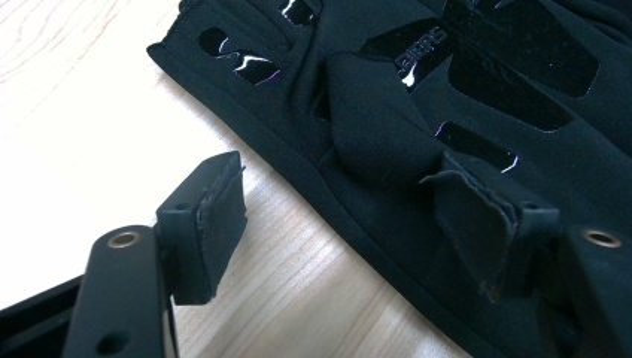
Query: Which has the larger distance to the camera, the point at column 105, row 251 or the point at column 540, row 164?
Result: point at column 540, row 164
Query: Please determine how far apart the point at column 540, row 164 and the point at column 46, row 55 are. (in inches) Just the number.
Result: 7
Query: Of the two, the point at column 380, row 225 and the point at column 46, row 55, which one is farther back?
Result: point at column 46, row 55
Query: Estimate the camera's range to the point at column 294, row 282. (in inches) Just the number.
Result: 4
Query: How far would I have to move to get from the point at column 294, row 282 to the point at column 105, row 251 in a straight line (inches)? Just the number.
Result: 2
